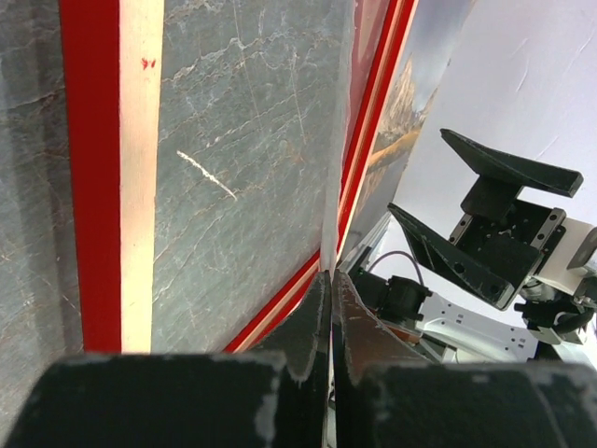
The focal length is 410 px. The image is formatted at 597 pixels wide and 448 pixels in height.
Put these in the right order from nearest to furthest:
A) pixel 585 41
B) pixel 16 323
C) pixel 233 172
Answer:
1. pixel 16 323
2. pixel 233 172
3. pixel 585 41

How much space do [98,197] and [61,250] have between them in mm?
27

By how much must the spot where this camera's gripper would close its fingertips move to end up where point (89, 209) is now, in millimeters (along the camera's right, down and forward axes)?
(-81, -24, -9)

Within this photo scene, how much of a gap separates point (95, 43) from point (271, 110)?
0.133 metres

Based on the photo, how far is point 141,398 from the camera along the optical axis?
33mm

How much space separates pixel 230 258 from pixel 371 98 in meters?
0.219

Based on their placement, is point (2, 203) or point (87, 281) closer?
point (2, 203)

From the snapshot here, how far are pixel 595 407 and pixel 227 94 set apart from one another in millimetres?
191

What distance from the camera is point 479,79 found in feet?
2.635

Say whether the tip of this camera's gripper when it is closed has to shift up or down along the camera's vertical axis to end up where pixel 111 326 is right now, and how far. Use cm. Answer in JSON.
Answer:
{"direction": "down", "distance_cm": 2.1}

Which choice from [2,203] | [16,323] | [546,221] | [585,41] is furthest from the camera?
[585,41]

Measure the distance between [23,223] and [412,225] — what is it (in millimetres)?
282

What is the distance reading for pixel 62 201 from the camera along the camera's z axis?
13.9 cm

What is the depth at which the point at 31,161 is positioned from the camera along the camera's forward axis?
12.4cm

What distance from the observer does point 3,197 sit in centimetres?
12.1

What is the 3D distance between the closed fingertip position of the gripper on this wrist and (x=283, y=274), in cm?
24.2

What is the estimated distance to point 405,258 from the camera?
1056mm

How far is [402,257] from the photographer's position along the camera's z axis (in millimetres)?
1062

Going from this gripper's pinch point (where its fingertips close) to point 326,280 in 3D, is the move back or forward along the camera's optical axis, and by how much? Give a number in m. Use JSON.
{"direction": "back", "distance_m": 0.023}

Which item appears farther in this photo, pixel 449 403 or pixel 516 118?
pixel 516 118

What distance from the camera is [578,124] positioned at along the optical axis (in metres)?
0.754

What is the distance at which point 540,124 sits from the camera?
0.785 m

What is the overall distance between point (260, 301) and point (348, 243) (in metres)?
0.262

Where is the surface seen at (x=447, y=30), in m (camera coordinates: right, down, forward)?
(0.204, -0.265, 0.534)

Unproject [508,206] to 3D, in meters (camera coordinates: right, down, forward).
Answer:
(0.195, -0.016, 0.356)

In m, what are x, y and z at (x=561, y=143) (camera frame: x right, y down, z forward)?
(0.542, -0.167, 0.781)

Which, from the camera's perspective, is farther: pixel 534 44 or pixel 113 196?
pixel 534 44
